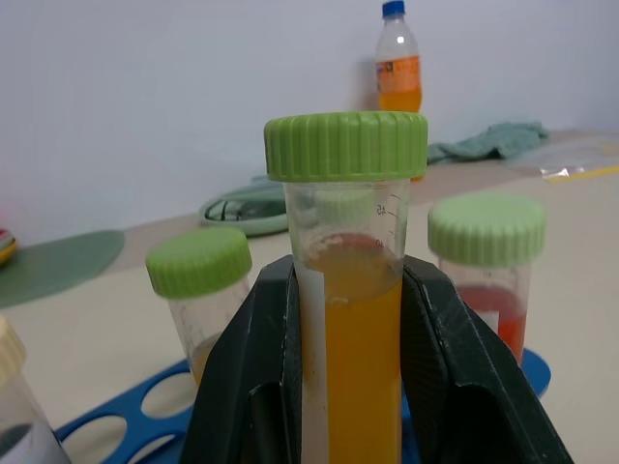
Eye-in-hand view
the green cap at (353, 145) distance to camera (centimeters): 6.9
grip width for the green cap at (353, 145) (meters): 0.012
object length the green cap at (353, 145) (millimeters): 32
